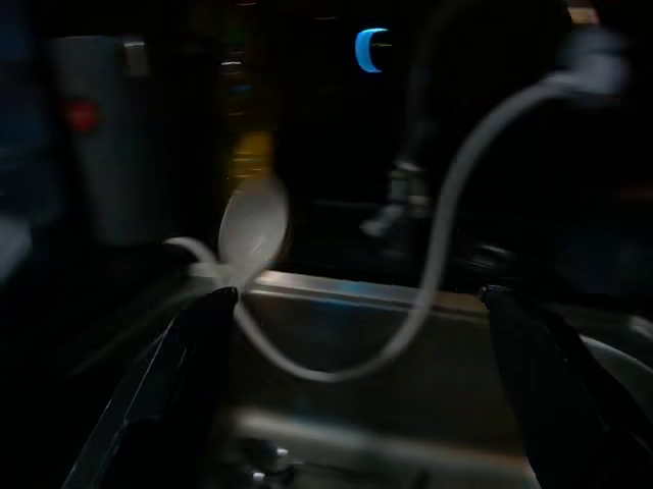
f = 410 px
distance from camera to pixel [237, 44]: 45.6 cm
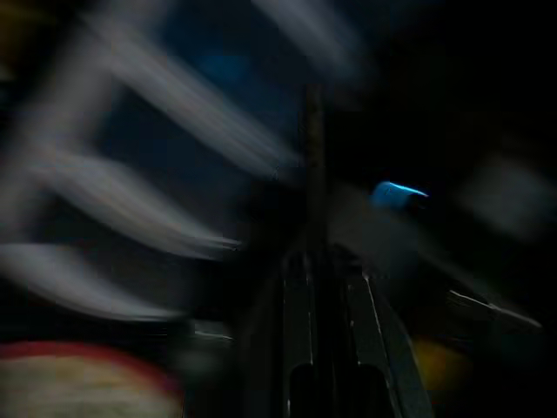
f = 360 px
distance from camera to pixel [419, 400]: 6.3 cm
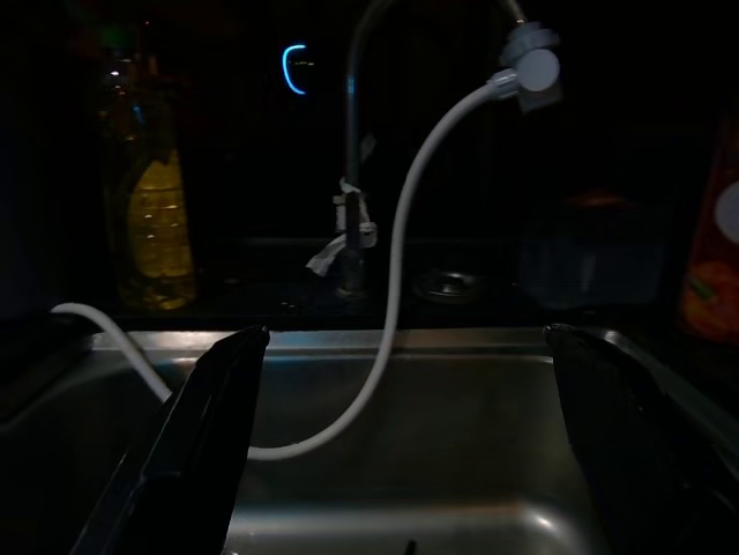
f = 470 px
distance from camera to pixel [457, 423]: 45.8 cm
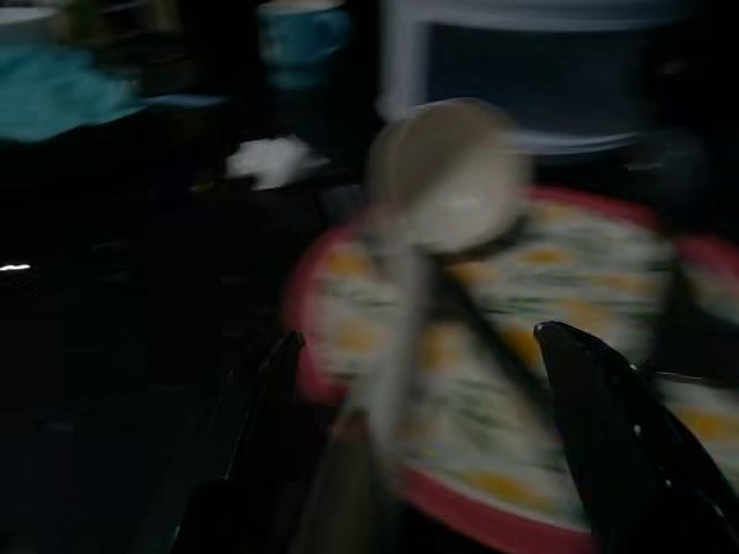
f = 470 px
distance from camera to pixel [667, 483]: 6.5 cm
